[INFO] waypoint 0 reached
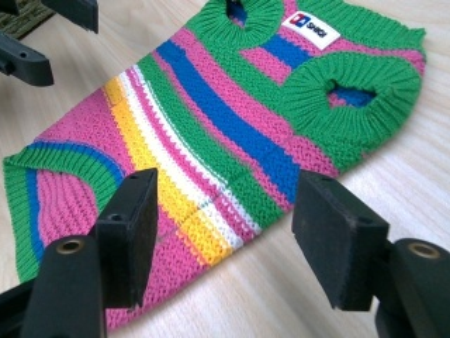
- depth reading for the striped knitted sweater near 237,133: 17.6 centimetres
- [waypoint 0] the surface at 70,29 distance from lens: 29.7 centimetres
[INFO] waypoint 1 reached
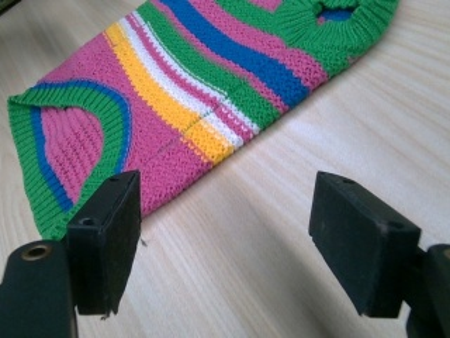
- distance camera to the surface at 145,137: 17.9 centimetres
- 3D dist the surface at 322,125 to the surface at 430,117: 4.7 centimetres
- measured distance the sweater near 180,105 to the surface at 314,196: 10.8 centimetres
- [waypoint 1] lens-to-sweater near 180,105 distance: 18.2 centimetres
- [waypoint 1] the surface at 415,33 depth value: 17.2 centimetres
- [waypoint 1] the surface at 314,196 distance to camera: 10.1 centimetres
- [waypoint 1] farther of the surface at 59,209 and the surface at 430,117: the surface at 59,209
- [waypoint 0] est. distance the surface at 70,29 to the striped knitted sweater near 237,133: 23.8 centimetres
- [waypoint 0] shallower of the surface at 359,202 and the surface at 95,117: the surface at 359,202
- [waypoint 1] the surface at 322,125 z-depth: 16.1 centimetres
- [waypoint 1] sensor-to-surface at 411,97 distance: 15.6 centimetres
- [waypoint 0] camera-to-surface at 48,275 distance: 5.5 centimetres
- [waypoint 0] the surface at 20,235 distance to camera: 19.2 centimetres
